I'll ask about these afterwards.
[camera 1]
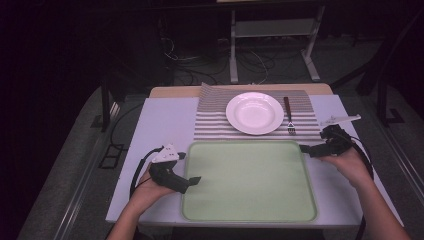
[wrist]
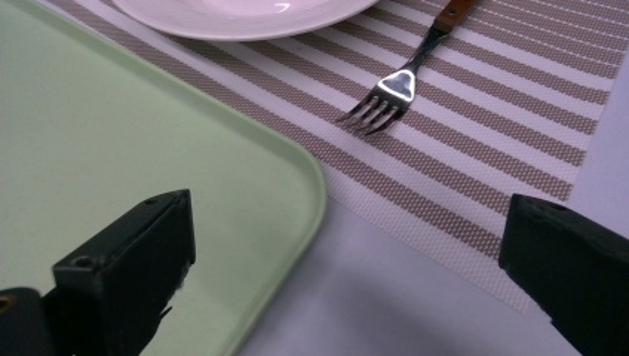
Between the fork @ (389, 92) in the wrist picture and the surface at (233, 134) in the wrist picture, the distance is ninety-two millimetres.
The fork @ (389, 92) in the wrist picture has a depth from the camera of one hundred eighty-seven millimetres.
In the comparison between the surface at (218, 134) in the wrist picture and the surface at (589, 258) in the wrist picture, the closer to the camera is the surface at (589, 258) in the wrist picture.
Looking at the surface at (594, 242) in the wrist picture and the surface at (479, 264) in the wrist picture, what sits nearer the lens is the surface at (594, 242) in the wrist picture.
